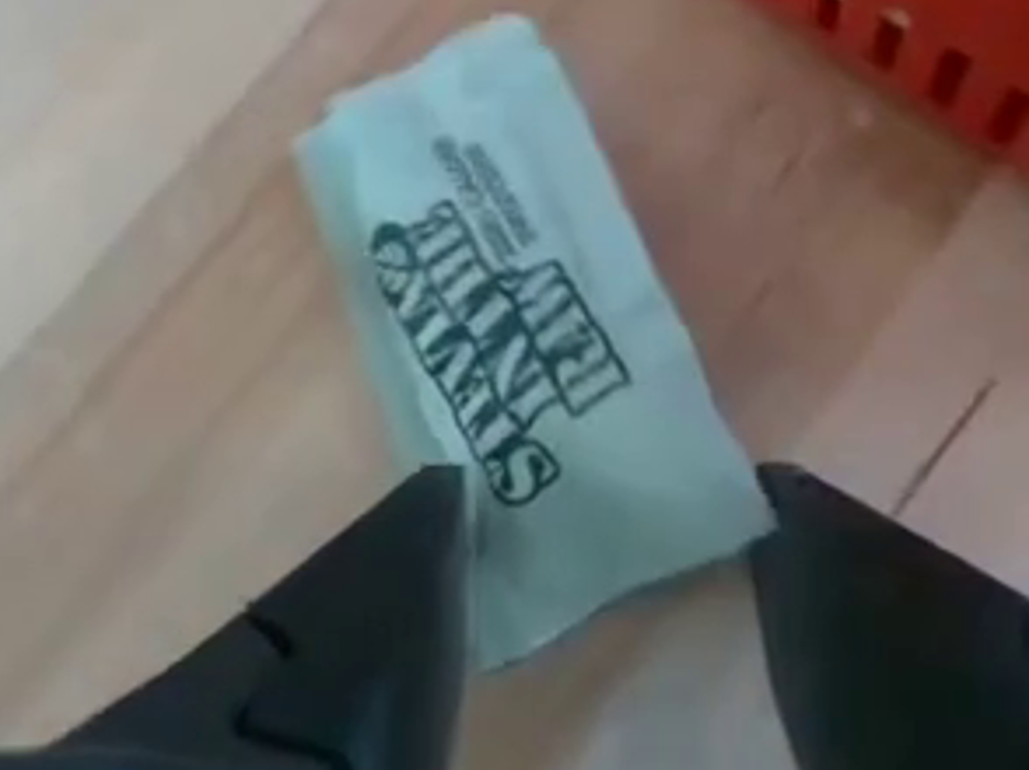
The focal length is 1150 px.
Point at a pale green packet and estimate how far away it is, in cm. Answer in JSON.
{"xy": [530, 376], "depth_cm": 11.3}
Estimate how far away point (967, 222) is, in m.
0.120
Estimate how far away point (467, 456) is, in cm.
11.2
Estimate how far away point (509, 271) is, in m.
0.116
